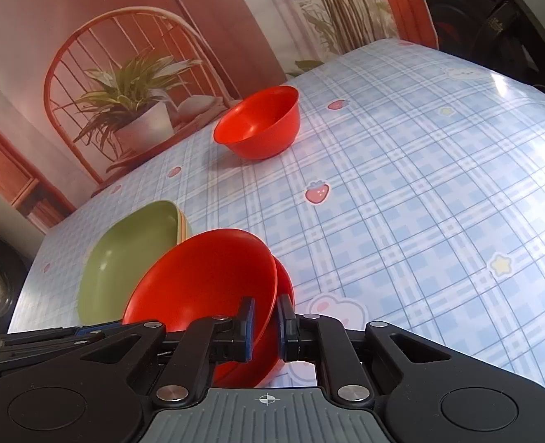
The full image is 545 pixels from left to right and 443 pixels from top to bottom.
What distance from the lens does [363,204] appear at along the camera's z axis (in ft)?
0.843

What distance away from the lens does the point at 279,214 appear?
0.297m

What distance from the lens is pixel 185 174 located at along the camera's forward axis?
0.448 m

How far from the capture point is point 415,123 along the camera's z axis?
0.292m

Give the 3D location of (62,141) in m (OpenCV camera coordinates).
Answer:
(-0.506, -0.198, 0.604)

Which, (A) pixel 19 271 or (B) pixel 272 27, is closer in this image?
(B) pixel 272 27

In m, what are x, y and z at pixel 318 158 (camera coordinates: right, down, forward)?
(0.050, -0.068, 0.326)

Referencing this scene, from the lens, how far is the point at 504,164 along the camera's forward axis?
0.209 meters

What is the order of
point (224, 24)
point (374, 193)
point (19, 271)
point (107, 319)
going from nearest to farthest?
point (374, 193) → point (107, 319) → point (224, 24) → point (19, 271)

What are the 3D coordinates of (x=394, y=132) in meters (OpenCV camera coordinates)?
(0.129, -0.095, 0.298)

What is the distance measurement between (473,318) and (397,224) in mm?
97

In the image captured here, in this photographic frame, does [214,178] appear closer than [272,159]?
No

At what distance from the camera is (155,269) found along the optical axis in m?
0.194

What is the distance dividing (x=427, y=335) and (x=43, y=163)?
85.3cm

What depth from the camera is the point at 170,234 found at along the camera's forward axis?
334 mm

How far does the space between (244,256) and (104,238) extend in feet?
0.844

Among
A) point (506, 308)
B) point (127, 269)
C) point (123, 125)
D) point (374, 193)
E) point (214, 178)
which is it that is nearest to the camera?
point (506, 308)

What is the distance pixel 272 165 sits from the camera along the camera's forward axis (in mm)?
356

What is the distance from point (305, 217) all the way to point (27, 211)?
86.2 centimetres

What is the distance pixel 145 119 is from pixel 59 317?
1.480 feet

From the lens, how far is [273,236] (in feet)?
0.925

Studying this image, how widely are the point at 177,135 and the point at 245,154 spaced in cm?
37.9

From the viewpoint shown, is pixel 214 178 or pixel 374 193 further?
pixel 214 178
